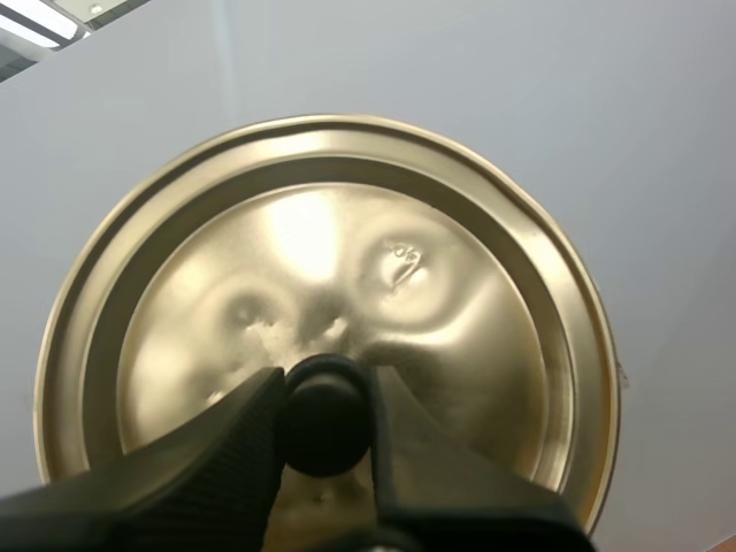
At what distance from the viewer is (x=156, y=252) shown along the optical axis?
141 mm

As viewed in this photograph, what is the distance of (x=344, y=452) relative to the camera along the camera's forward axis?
115 mm

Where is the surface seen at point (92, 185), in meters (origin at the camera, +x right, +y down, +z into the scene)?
(-0.254, -0.076, 0.402)

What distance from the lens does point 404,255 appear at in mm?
144

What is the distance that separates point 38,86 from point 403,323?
399mm

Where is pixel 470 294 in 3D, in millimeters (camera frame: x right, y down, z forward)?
(31, 8, 144)

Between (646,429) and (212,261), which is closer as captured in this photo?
(212,261)

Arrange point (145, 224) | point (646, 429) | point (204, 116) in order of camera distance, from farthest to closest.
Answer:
point (646, 429), point (204, 116), point (145, 224)

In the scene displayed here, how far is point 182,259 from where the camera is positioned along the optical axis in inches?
5.67

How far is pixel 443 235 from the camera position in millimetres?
144

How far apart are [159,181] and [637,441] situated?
21.51 inches

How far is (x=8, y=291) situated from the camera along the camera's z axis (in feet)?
1.35

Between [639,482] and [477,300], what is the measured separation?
1.675 ft

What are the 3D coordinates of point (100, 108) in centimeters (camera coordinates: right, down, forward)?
(-23.4, -13.9, 38.2)

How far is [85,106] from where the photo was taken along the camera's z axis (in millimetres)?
378

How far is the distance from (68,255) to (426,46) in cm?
37.5

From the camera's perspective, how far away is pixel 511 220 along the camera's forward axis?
0.448 ft

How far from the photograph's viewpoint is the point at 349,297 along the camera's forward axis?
0.14 metres

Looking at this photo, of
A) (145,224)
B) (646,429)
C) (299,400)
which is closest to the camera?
(299,400)

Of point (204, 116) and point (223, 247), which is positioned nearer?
point (223, 247)

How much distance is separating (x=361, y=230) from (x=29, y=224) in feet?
1.34

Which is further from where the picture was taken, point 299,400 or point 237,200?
point 237,200

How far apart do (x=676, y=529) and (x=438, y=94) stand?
22.80 inches
